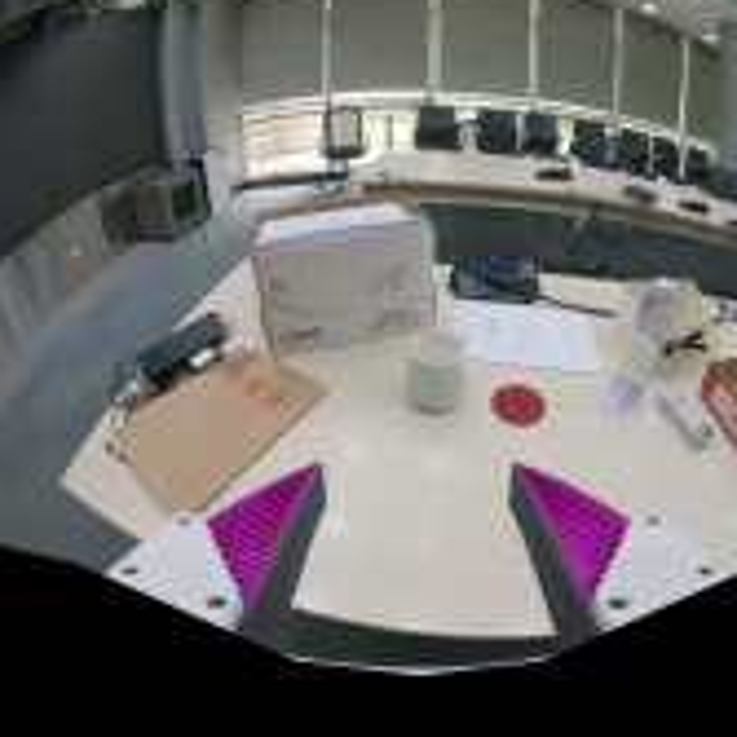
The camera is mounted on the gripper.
Which is nearer to the camera, would you say: the white box seen at (x=342, y=275) or the small white cup seen at (x=439, y=368)?
That's the small white cup.
Which is nearer to the camera, would you say: the red coaster seen at (x=522, y=403) or the table seen at (x=390, y=496)?
That's the table.
Which is nearer to the camera, would you say: the surface at (x=650, y=249) or the brown cardboard sheet seen at (x=222, y=425)?
That's the brown cardboard sheet seen at (x=222, y=425).
